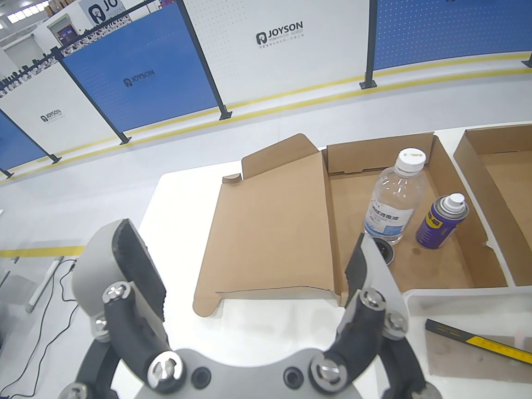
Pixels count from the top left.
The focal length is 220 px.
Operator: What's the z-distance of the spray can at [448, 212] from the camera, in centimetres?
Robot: 29.1 centimetres
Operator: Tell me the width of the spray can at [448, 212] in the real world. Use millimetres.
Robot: 45 millimetres
